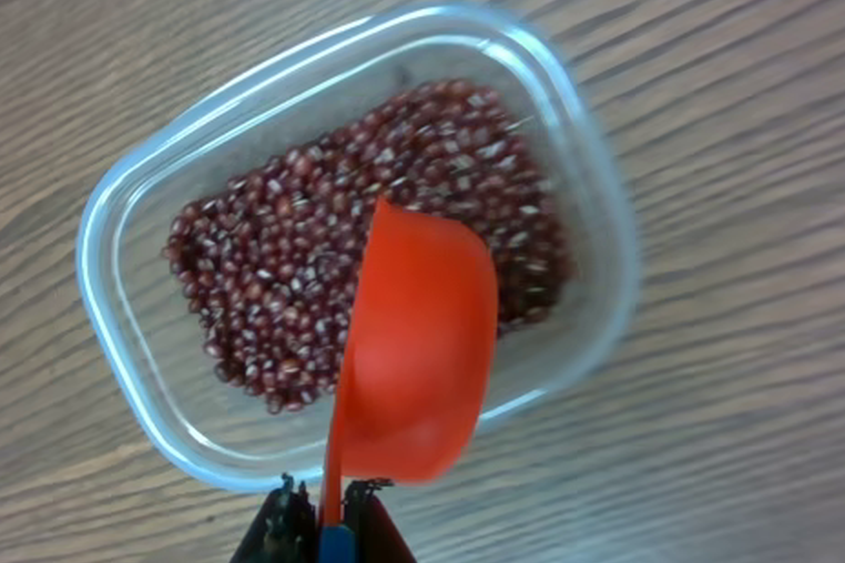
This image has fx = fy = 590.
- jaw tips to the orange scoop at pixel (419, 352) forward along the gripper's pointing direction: 18 millimeters.
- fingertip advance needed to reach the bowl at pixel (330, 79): 112 millimeters.
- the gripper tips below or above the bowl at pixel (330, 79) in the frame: Below.
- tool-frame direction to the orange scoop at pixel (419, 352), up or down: Up.
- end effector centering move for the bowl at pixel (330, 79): 3 millimeters left, then 60 millimeters up.
